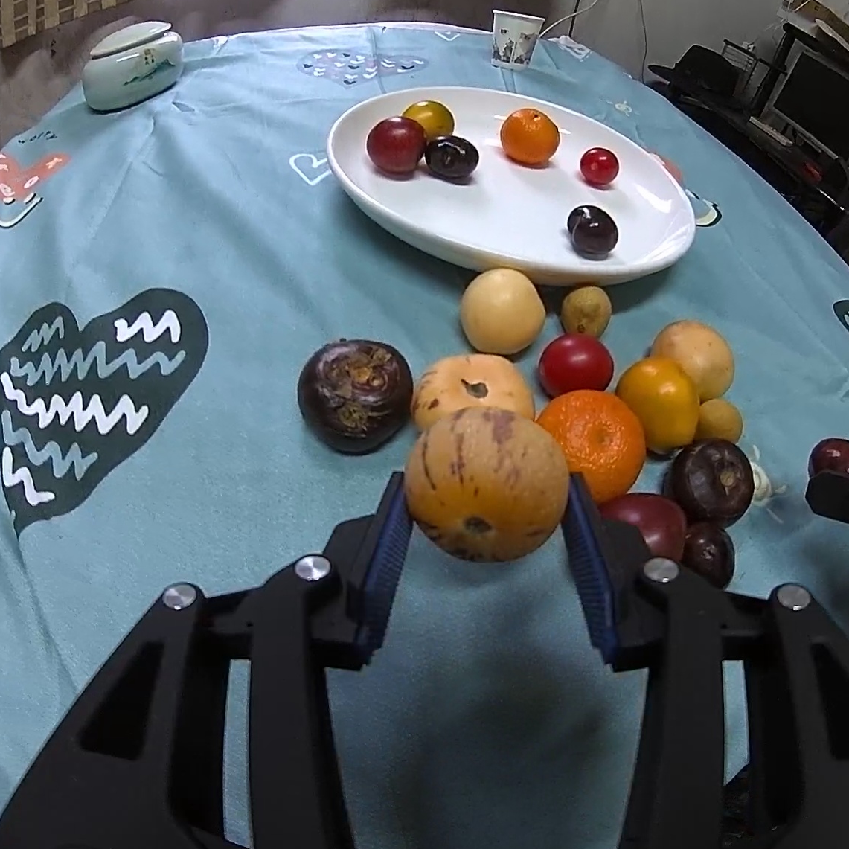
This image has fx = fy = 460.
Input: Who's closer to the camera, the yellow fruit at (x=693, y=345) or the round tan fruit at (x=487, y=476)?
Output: The round tan fruit.
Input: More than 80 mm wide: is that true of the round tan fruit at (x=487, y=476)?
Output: No.
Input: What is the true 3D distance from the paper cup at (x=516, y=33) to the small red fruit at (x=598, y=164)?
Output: Approximately 343 mm.
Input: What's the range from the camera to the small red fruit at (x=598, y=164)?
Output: Approximately 315 mm.
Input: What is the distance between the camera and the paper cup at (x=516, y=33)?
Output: Approximately 492 mm.
